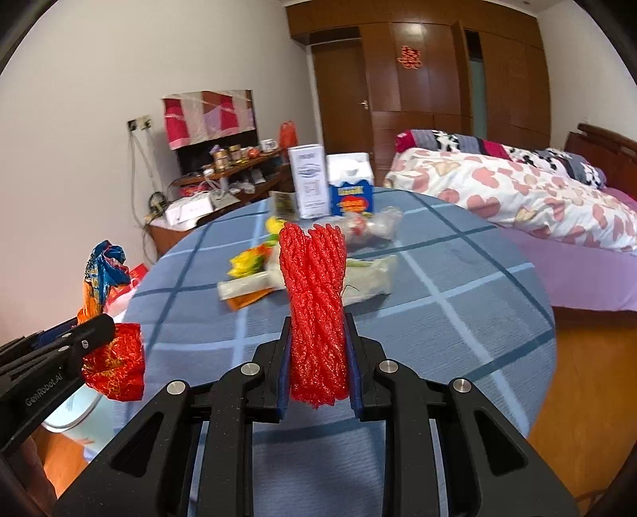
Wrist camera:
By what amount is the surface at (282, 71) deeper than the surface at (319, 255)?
231.0 centimetres
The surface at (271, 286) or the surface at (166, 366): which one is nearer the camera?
The surface at (166, 366)
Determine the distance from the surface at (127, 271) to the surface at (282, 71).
336.2 centimetres
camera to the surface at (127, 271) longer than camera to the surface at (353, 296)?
No
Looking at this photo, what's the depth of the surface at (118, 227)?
107.1 centimetres
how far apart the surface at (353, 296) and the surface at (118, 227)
146.0 centimetres
